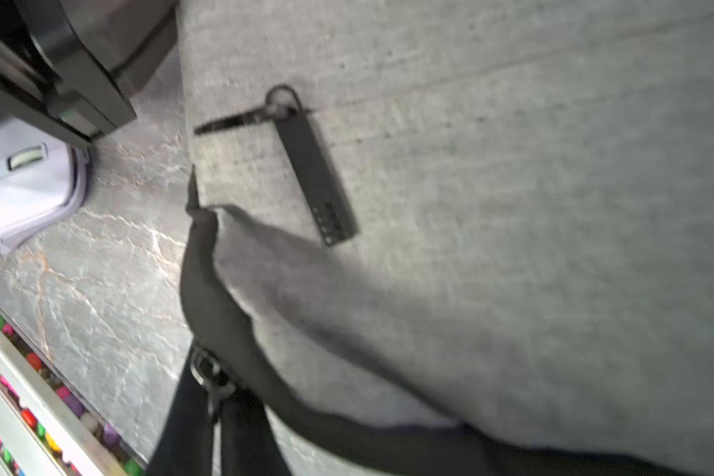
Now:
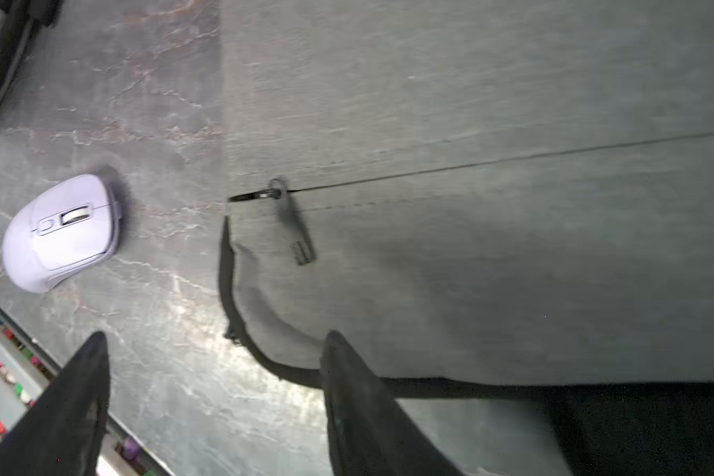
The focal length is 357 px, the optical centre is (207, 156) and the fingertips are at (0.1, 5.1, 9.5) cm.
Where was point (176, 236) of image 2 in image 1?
[154, 182]
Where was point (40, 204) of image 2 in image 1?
out of view
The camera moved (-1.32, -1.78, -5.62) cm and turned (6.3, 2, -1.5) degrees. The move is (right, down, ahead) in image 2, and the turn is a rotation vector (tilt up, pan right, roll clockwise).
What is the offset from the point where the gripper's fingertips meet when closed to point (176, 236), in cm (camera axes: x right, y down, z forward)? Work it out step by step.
In image 1: (154, 182)
Lens distortion: small
Without the rotation = (154, 182) rotated by (-6.3, -2, 1.5) degrees = (139, 221)
Shift in x = 139 - 176 = -37 px
Pixels from centre = 139 - 207 = -68 px
Depth = (focal length * move right - pixels from centre * move ahead) / shift = (357 * (-1.32) - (-68) * (-5.62)) / (-37) = (-471.24 - 382.16) / (-37) = -853.4 / (-37) = 23.1 cm
Right of the camera ≈ -2.0 cm
Down from the camera ≈ 4.9 cm
From the fingertips = (right, down, depth) - fingertips = (-2.0, 4.9, 23.1) - (0.1, 5.1, 9.5) = (-2.1, -0.2, 13.6) cm
Between the fingers? no
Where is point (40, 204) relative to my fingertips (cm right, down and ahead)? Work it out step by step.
In image 1: out of view, so can't triangulate
Depth ≈ 24.9 cm
Right of the camera ≈ -11.6 cm
Down from the camera ≈ 3.1 cm
From the fingertips = (right, down, depth) - fingertips = (-11.6, 3.1, 24.9) - (0.1, 5.1, 9.5) = (-11.7, -2.0, 15.4) cm
Between the fingers? no
